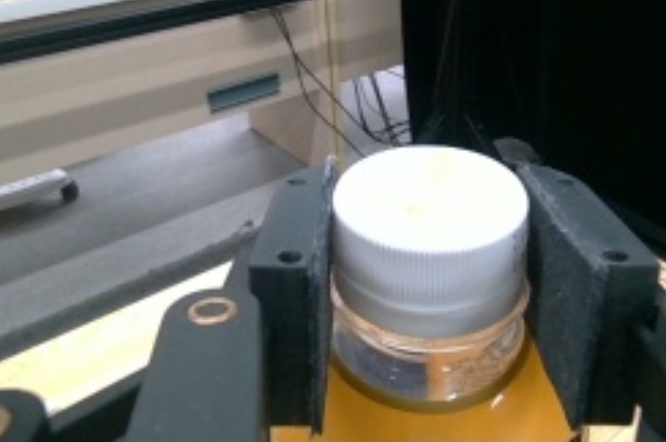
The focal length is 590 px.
Does the white cap @ x=429, y=236 measure more than 45mm in width? Answer: No.
To be placed on the white cap @ x=429, y=236, does the bottle have to go down or up in the frame? Answer: up
To be centred horizontally in the shot, must the bottle move to the right or to the left? Answer: left
